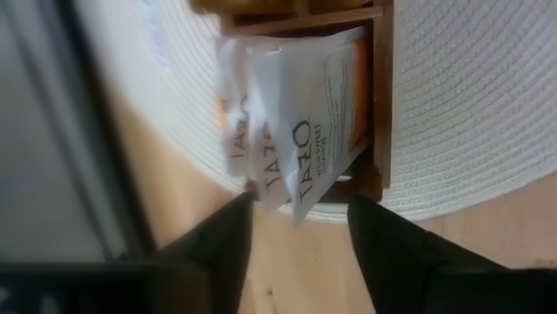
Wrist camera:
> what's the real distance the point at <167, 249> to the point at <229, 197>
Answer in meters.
0.169 metres
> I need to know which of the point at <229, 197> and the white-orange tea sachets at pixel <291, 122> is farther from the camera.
the point at <229, 197>
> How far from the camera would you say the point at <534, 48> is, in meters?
0.143 metres
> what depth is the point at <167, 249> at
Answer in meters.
0.063 metres
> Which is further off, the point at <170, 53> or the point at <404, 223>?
the point at <170, 53>
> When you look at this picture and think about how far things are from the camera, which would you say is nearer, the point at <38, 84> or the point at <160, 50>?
the point at <160, 50>
